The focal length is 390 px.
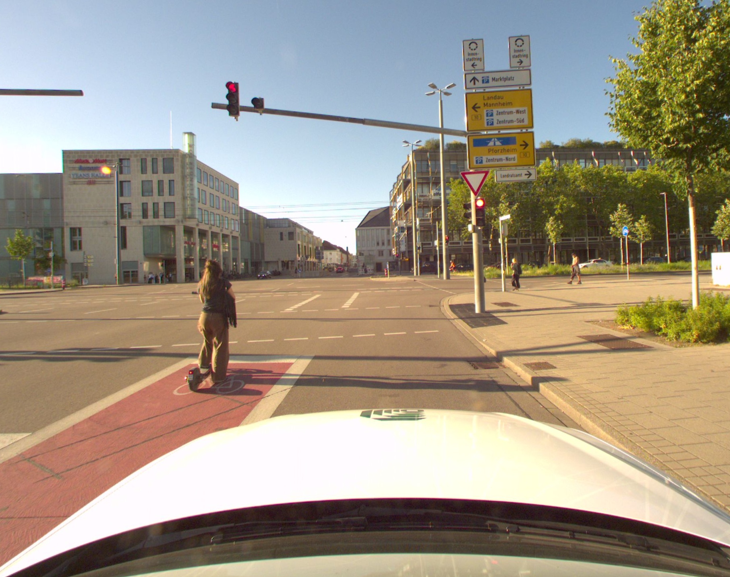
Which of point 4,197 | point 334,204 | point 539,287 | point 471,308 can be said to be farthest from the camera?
point 4,197

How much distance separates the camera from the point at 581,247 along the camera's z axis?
65.9 meters

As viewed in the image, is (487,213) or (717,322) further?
(487,213)

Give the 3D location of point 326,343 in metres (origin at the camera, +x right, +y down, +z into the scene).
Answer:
(-0.72, 1.04, 7.65)

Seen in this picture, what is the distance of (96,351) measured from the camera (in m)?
7.45

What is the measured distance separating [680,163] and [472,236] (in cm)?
6152

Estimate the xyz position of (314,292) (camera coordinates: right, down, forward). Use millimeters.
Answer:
(-2609, 205, 20976)

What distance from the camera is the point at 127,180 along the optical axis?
62.5m

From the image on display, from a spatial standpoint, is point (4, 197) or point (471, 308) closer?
point (471, 308)

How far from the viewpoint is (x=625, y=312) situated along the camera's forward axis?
25.5ft

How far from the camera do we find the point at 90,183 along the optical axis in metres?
62.1

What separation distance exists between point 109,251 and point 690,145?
72378 millimetres

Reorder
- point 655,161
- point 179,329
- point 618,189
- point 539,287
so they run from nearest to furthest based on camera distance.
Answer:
1. point 655,161
2. point 179,329
3. point 539,287
4. point 618,189

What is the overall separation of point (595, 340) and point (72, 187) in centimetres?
7606

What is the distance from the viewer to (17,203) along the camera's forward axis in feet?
205

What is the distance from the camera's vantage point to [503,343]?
274 inches

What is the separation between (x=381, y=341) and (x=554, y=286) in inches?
626

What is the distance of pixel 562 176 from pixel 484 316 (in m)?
54.0

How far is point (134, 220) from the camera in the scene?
206ft

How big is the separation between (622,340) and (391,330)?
443 centimetres

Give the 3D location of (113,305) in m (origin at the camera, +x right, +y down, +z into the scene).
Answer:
(-10.55, 0.66, 17.22)

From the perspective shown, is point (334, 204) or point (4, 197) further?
point (4, 197)

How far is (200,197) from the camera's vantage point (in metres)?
70.1
